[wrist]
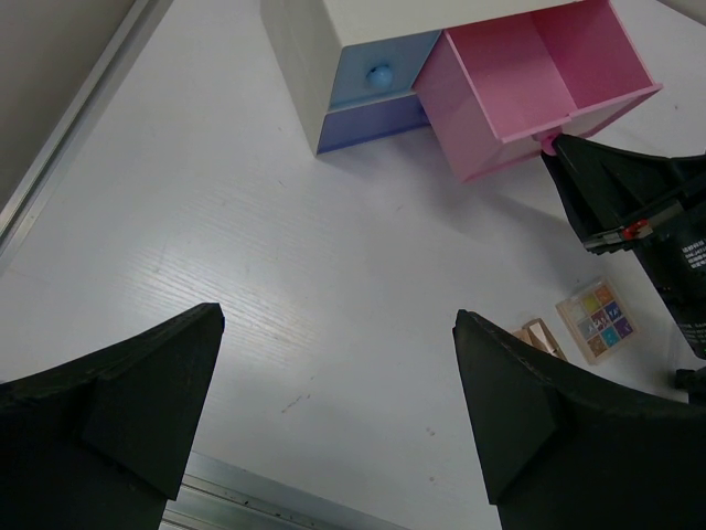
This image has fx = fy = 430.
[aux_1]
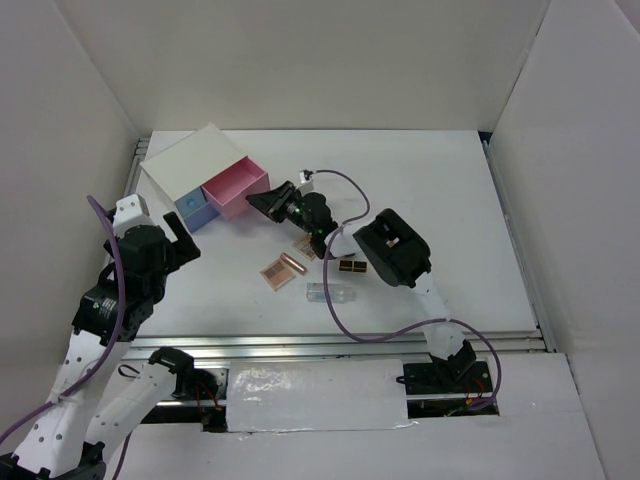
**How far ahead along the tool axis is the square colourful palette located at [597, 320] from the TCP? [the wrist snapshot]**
162 millimeters

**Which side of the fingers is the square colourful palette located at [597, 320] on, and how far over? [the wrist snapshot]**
Right 257 millimeters

